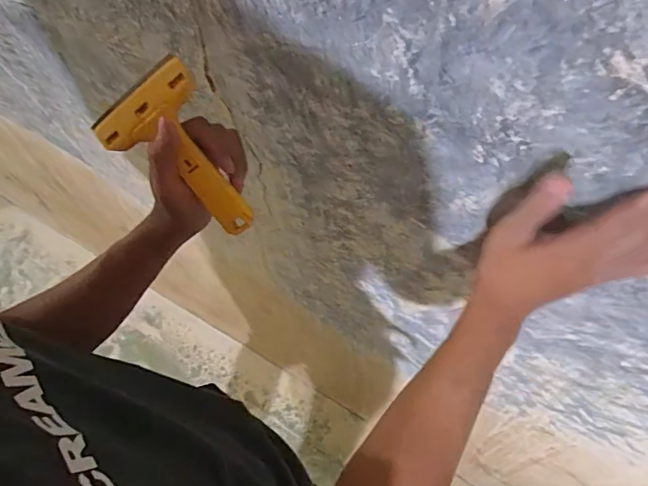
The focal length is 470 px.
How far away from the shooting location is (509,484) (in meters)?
1.104

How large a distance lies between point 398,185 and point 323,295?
0.389 m

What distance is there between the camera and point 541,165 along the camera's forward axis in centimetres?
36.1

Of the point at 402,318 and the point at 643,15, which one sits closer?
the point at 643,15

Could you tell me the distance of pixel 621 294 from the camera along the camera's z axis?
1.389 feet

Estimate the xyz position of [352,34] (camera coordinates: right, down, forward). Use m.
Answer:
(0.022, -0.163, 0.362)

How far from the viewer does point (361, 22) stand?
0.350 meters

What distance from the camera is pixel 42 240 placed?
6.287 ft

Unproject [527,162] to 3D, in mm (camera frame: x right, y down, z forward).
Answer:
(160, -64, 367)

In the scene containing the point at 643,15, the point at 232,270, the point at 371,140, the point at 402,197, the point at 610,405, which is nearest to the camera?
the point at 643,15

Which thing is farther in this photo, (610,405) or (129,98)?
(610,405)

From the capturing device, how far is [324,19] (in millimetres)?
367

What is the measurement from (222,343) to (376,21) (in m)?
1.455

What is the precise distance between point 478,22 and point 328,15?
0.388 feet

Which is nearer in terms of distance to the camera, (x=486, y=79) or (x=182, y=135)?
(x=486, y=79)

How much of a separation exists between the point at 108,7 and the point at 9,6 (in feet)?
0.762

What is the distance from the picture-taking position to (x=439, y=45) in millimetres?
331

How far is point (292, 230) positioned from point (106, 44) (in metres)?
0.337

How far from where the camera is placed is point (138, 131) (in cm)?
38.0

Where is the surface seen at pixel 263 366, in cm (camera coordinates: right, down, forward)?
(-20.3, 41.6, 156.6)

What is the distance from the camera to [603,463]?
0.724 m

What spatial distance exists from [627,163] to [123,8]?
0.495m

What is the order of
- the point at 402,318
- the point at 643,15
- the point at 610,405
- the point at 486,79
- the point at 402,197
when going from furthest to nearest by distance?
the point at 402,318
the point at 610,405
the point at 402,197
the point at 486,79
the point at 643,15
